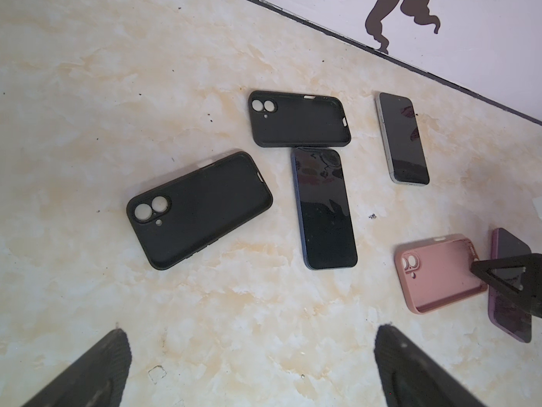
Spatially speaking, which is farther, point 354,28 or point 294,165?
point 354,28

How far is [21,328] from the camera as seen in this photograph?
0.196 meters

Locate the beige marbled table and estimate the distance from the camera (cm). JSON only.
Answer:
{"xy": [35, 137], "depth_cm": 23.5}

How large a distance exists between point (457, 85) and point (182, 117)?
1.932 feet

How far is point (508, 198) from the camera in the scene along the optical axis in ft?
1.619

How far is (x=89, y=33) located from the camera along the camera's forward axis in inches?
11.23

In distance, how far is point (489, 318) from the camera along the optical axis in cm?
39.2

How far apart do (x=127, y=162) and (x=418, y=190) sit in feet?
1.333

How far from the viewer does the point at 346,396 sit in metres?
0.283

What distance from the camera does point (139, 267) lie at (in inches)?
9.46

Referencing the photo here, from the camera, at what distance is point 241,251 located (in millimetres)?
284

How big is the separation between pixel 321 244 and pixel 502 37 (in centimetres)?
52.2

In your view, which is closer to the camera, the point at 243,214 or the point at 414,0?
the point at 243,214

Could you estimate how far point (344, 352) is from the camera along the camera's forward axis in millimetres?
296

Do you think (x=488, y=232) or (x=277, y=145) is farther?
(x=488, y=232)

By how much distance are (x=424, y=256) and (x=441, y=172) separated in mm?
152

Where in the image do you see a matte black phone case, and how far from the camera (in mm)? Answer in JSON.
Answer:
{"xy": [198, 211], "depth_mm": 274}

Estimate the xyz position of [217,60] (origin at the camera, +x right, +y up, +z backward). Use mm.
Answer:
(-74, 181, -343)

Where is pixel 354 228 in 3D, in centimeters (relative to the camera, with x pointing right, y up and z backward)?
(10.7, -3.0, -35.0)
